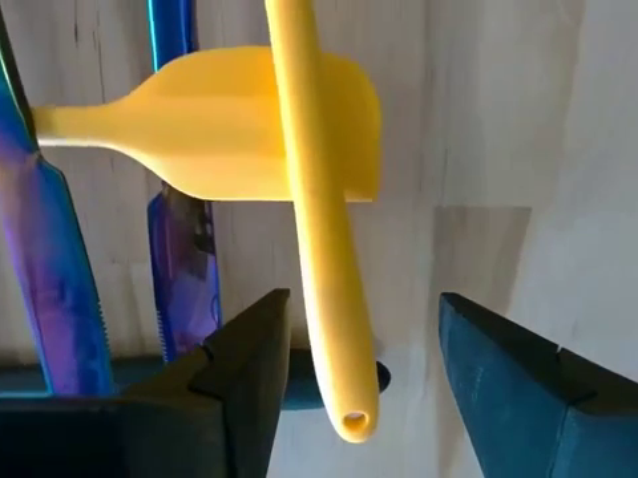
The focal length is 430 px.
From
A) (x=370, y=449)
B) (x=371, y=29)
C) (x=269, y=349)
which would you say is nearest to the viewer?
(x=269, y=349)

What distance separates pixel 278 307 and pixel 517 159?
90 millimetres

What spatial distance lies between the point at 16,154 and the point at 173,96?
43mm

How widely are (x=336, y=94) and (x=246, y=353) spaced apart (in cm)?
6.5

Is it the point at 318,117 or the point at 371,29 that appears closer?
the point at 318,117

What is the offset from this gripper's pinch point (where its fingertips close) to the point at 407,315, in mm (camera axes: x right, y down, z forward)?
(19, 7, 41)

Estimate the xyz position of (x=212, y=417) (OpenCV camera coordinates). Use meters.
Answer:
(-0.014, 0.023, 0.054)

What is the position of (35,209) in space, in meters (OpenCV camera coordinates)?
(-0.073, -0.008, 0.111)

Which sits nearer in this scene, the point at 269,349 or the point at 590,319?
the point at 269,349

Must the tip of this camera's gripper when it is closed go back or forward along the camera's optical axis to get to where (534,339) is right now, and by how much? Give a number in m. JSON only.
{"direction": "back", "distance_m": 0.032}

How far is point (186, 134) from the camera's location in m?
0.108

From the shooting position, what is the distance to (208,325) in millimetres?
136

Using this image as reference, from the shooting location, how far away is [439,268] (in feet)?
0.475

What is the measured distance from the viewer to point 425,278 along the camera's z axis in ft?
0.479

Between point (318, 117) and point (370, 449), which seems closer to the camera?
point (318, 117)

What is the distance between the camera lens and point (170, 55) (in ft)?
0.369

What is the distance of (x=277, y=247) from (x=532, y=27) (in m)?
0.101

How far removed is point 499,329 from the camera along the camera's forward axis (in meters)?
0.082

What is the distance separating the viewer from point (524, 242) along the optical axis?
141 millimetres

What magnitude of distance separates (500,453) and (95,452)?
2.72 inches

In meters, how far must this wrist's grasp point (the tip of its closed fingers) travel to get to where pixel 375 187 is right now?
0.034

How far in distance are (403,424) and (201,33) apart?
0.500 ft

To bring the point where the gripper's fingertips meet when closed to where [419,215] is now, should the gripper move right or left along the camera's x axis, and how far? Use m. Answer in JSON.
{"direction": "right", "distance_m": 0.021}

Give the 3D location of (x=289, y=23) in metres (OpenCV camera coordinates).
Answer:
(-0.007, -0.048, 0.096)

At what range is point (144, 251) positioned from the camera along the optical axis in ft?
0.480

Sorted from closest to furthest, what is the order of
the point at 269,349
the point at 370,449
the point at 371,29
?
the point at 269,349
the point at 371,29
the point at 370,449

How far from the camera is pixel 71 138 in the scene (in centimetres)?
11.2
